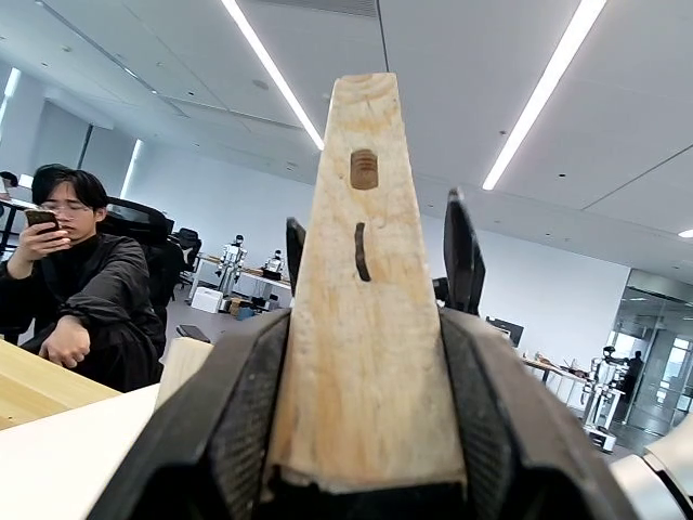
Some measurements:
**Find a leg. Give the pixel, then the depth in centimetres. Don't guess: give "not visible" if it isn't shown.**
(364, 303), 9.0 centimetres

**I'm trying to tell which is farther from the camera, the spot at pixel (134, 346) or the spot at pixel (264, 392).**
The spot at pixel (134, 346) lies farther out.

